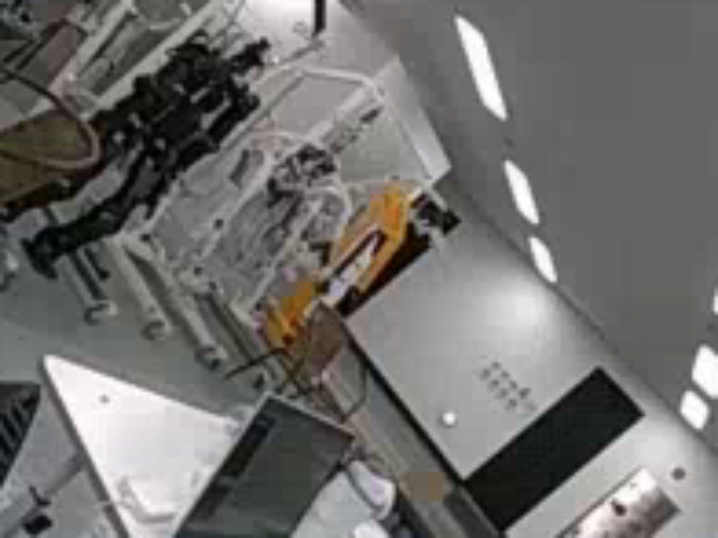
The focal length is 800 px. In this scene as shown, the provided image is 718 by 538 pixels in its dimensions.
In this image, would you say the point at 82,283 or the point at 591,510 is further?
the point at 591,510

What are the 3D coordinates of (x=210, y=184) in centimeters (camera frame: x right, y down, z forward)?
(-101.4, -57.4, 531.7)

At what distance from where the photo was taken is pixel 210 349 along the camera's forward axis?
461.8 centimetres

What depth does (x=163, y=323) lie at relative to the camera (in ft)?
13.51

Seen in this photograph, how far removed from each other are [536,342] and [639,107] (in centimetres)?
340.2

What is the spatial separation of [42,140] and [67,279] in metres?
1.52

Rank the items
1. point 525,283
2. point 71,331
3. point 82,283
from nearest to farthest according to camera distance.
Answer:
point 71,331
point 82,283
point 525,283

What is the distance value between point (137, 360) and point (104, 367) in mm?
369

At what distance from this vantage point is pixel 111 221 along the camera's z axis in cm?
337.9

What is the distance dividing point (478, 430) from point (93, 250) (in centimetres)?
436.2

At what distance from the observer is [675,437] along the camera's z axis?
769.3cm

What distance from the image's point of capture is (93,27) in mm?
3567

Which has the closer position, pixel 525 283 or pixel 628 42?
pixel 628 42

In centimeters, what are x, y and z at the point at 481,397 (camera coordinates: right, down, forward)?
(107.2, 113.1, 729.2)

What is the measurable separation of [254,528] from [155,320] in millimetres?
2986

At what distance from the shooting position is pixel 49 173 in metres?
2.00

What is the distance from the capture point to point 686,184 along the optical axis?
14.715 ft

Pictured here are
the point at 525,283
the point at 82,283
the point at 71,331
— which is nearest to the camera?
the point at 71,331

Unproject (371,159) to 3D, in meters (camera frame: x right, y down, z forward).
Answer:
(0.089, -0.894, 6.409)

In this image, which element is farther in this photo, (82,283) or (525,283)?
(525,283)

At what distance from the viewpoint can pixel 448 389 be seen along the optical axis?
7276 mm

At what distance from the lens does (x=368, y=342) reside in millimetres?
7241

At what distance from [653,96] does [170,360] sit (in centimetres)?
277.7
